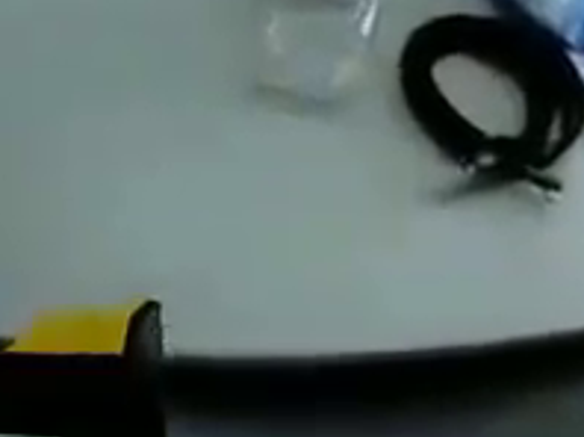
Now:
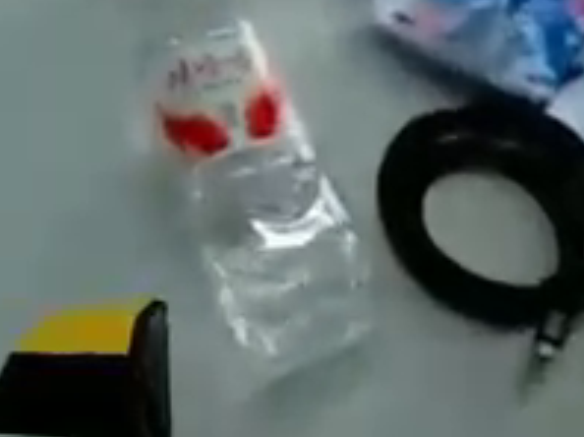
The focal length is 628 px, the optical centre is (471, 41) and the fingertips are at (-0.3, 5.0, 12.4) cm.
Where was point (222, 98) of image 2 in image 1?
out of view
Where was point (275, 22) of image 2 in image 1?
out of view
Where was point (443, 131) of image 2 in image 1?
[479, 27]
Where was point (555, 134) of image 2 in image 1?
[562, 65]
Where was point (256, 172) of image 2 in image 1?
out of view
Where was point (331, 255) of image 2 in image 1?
[351, 31]
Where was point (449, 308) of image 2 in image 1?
[421, 125]
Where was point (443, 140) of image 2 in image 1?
[476, 32]
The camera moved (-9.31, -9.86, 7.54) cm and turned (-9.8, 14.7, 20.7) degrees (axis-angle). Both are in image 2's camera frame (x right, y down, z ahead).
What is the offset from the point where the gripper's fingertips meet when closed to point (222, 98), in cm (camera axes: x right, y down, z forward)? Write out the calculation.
Same point in image 1: out of view, so can't triangulate
Depth by eye ≈ 20.3 cm
Right of the camera ≈ -8.5 cm
Down from the camera ≈ 2.0 cm
Offset = (right, down, depth) - fingertips = (-8.5, 2.0, 20.3) - (-0.3, 5.0, 12.4) = (-8.2, -3.0, 7.9) cm
Between the fingers? no
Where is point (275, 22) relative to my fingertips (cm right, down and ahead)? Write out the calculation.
Same point in image 1: out of view, so can't triangulate
Depth by eye ≈ 31.1 cm
Right of the camera ≈ -10.0 cm
Down from the camera ≈ -1.0 cm
Offset = (right, down, depth) - fingertips = (-10.0, -1.0, 31.1) - (-0.3, 5.0, 12.4) = (-9.7, -6.0, 18.7) cm
Between the fingers? no
